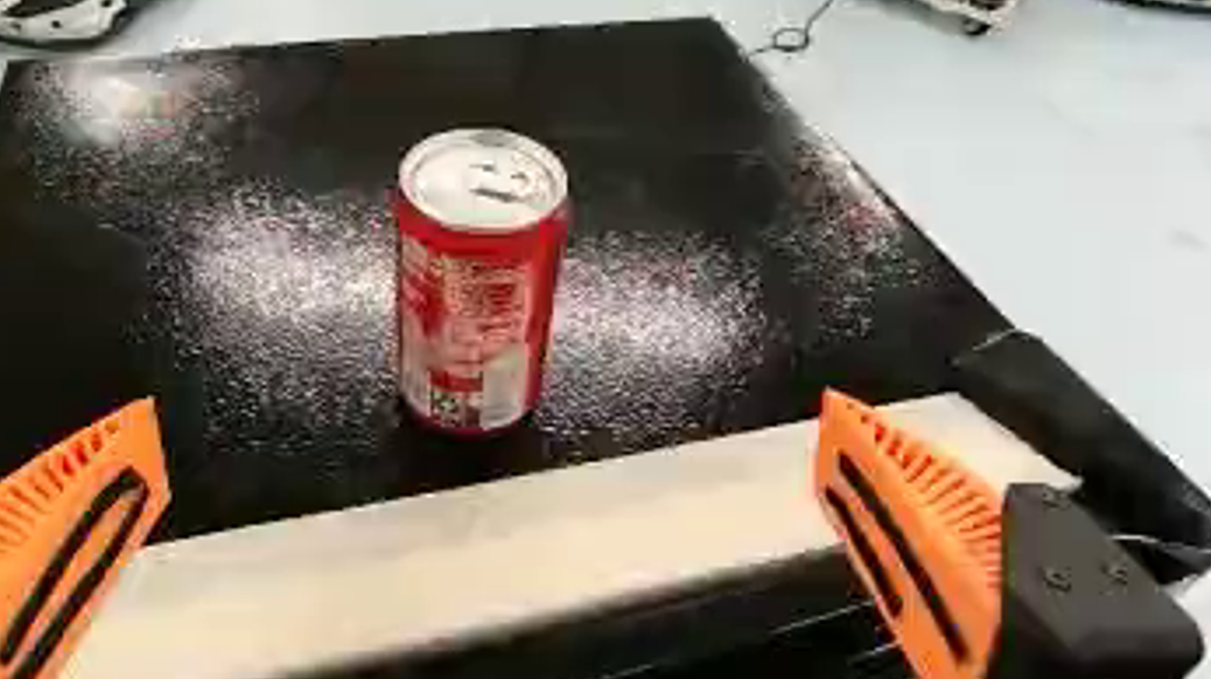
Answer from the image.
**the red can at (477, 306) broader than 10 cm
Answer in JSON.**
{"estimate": false}

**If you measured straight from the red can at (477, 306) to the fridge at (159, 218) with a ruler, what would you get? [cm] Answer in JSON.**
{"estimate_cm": 20}

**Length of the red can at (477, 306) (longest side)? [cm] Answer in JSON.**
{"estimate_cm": 11}

